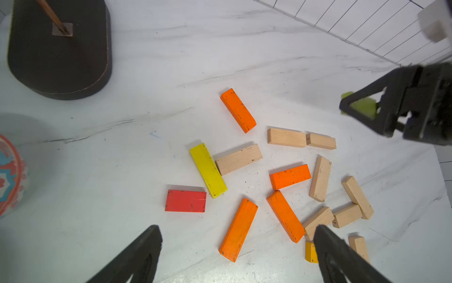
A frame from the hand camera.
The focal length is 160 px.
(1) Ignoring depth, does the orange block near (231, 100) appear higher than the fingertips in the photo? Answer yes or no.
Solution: Yes.
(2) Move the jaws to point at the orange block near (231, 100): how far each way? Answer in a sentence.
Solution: For the TCP to aim directly at the orange block near (231, 100), the required in-plane correction is 1 mm left and 12 mm up.
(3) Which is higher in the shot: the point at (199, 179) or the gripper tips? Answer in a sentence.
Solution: The point at (199, 179) is higher in the shot.
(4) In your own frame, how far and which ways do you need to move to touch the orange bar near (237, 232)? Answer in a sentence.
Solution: The TCP reaches the orange bar near (237, 232) after a tool-frame translation of 9 mm right, 157 mm down and 110 mm forward.
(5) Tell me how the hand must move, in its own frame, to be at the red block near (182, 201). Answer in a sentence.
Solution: The TCP reaches the red block near (182, 201) after a tool-frame translation of 79 mm left, 104 mm down and 123 mm forward.
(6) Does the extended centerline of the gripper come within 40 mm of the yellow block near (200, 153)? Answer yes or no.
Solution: No.
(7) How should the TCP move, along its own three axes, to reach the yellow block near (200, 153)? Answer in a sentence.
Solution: The TCP reaches the yellow block near (200, 153) after a tool-frame translation of 56 mm left, 55 mm down and 177 mm forward.
